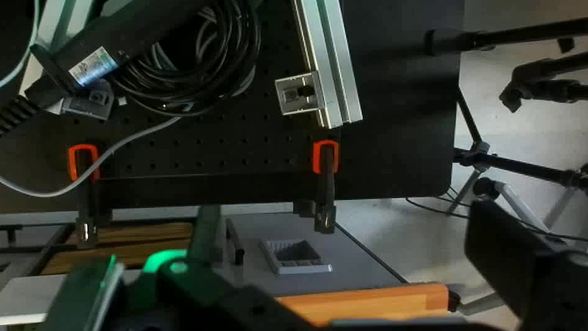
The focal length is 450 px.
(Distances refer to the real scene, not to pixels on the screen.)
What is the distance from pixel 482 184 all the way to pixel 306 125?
97.1 cm

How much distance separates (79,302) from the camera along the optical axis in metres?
0.10

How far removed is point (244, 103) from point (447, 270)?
1154 millimetres

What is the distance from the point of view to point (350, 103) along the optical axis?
1.823 feet

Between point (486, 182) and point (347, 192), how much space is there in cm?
90.7

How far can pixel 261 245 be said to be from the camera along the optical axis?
100.1 centimetres

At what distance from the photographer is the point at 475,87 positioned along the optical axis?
4.828 feet

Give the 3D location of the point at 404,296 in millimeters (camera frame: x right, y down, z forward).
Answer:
(183, 219, 761)

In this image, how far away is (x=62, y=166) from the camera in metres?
0.55

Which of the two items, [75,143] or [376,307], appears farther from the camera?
[376,307]

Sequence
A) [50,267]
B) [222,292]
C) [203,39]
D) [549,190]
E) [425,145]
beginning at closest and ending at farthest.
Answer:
[222,292], [203,39], [425,145], [50,267], [549,190]

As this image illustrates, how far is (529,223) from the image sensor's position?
1.39 metres

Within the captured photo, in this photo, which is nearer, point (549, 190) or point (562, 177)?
point (562, 177)

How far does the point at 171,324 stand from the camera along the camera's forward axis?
108 mm

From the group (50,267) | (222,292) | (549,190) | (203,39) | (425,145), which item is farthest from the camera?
(549,190)

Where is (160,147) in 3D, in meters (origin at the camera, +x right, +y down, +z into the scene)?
(-0.170, -0.023, 0.569)

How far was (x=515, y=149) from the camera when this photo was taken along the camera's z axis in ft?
5.02

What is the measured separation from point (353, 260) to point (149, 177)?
508 mm

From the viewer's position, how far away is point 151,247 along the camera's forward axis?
1009 mm

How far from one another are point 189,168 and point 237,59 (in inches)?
6.12

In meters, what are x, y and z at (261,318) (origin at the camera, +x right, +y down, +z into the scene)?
(-0.007, 0.031, 0.091)

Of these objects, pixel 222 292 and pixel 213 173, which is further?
pixel 213 173

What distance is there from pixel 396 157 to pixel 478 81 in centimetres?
96.7
